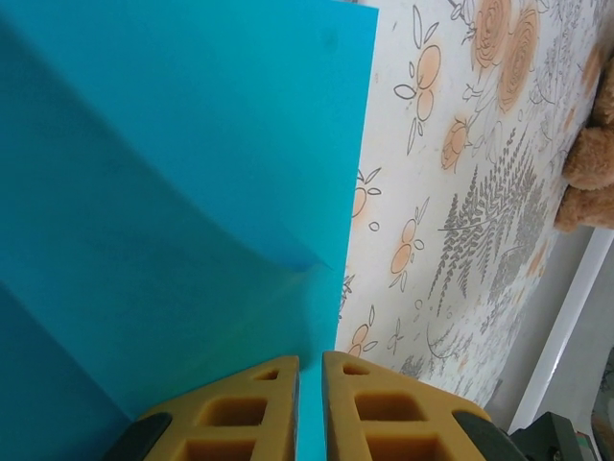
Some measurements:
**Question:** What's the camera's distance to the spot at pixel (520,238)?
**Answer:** roughly 30.2 cm

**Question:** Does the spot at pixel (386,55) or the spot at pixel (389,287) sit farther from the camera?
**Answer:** the spot at pixel (389,287)

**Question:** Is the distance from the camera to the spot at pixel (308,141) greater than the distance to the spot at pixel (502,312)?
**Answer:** nope

